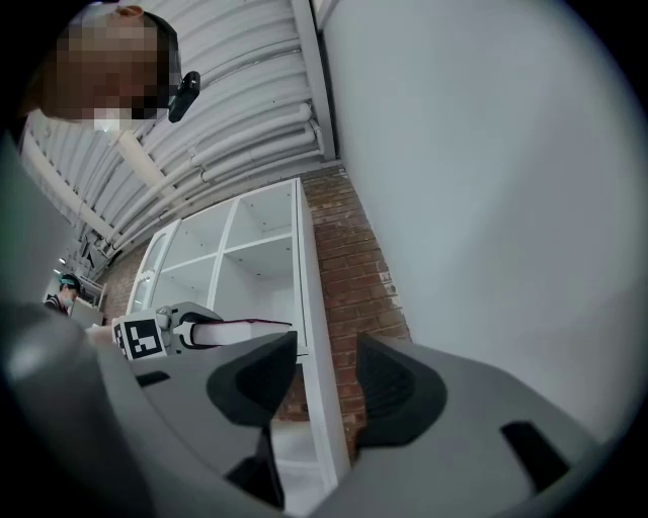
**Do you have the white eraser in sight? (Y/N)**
N

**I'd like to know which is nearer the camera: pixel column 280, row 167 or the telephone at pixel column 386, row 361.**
No telephone visible

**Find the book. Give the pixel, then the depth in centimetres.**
column 253, row 324, 26.0 cm

